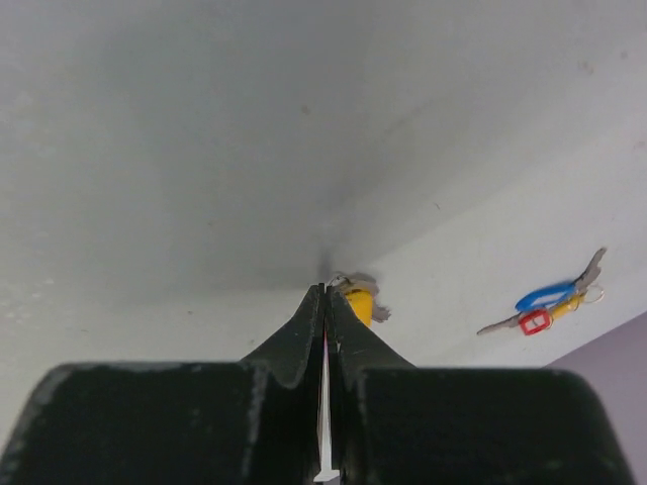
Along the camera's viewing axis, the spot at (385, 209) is 14.1 centimetres out.
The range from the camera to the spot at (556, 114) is 13.7 centimetres.
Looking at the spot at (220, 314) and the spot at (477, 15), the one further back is the spot at (220, 314).
